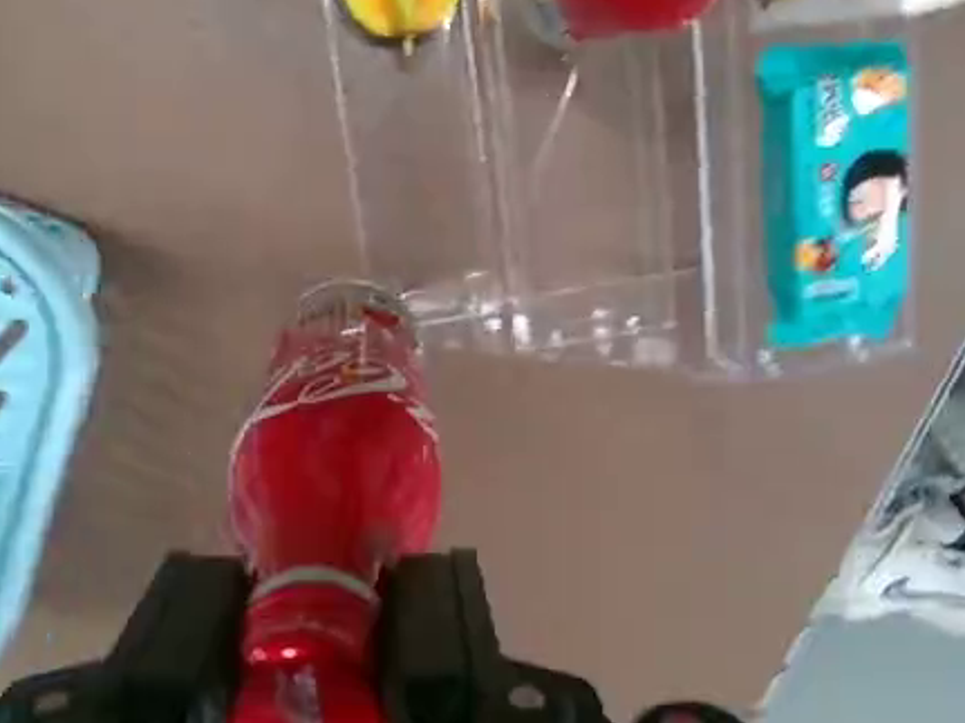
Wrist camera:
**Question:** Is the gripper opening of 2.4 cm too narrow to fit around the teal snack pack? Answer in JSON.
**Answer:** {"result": true}

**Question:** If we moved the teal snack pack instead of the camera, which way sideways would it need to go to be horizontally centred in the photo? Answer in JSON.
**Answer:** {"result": "left"}

